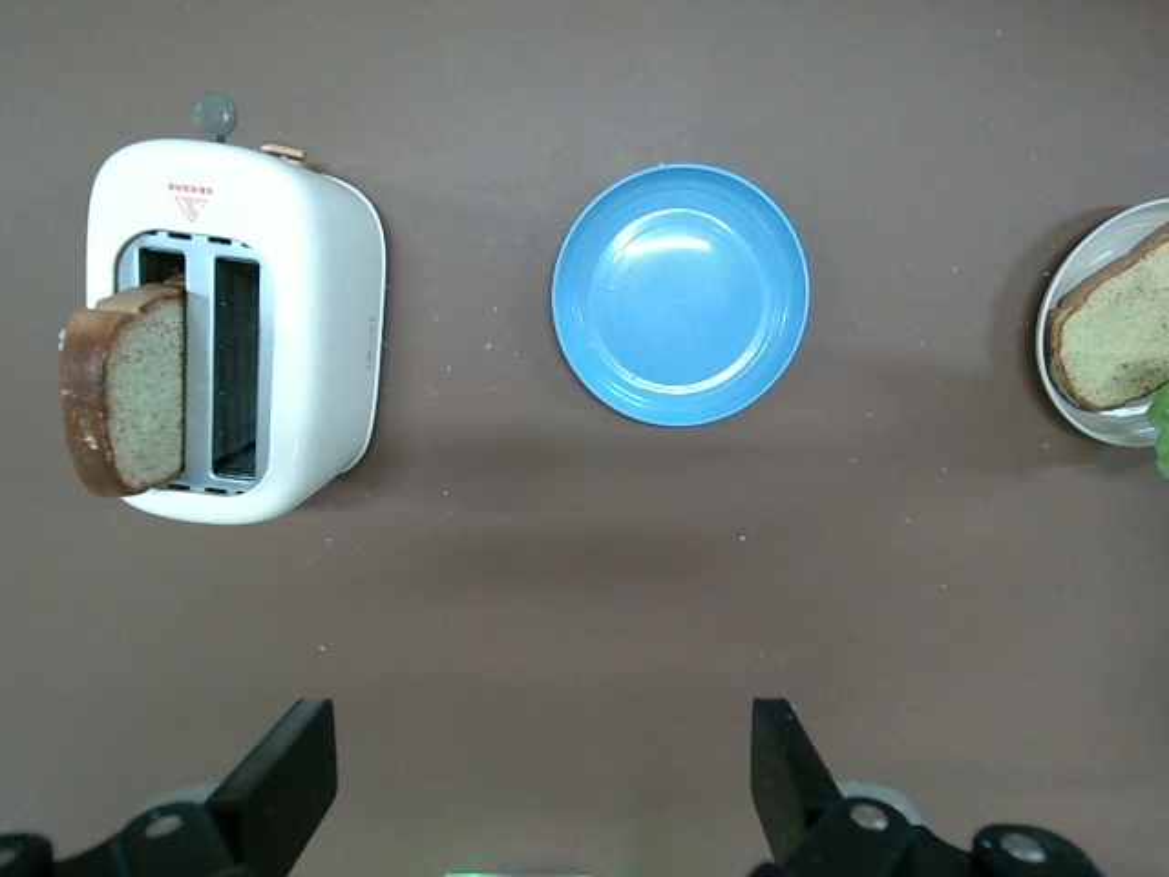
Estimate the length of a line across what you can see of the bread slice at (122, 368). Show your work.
True span ≈ 10.3 cm
Opposite edges: (122, 293), (122, 494)
Span in the image = 494 - 293 = 201 px
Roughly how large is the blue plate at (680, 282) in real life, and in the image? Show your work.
True span ≈ 19.7 cm
Opposite edges: (680, 165), (680, 424)
Span in the image = 424 - 165 = 259 px
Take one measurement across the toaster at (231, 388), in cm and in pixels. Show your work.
True span ≈ 21.8 cm
Opposite edges: (226, 524), (240, 146)
Span in the image = sqrt((240 - 226)^2 + (524 - 146)^2) = 378 px
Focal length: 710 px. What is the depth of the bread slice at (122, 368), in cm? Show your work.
Distance = focal length * true span / span in the image = 710 * 10.3 / 201 = 36.4 cm
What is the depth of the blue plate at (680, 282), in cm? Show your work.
Distance = focal length * true span / span in the image = 710 * 19.7 / 259 = 54.0 cm
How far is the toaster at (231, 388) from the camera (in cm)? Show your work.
Distance = focal length * true span / span in the image = 710 * 21.8 / 378 = 40.9 cm
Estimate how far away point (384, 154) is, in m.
0.533
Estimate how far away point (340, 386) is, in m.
0.463
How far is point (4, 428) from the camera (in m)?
0.568
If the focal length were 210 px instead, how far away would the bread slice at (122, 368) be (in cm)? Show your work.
Distance = focal length * true span / span in the image = 210 * 10.3 / 201 = 10.8 cm
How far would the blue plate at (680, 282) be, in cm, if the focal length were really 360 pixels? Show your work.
Distance = focal length * true span / span in the image = 360 * 19.7 / 259 = 27.4 cm
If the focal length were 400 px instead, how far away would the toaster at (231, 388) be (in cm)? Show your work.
Distance = focal length * true span / span in the image = 400 * 21.8 / 378 = 23.1 cm
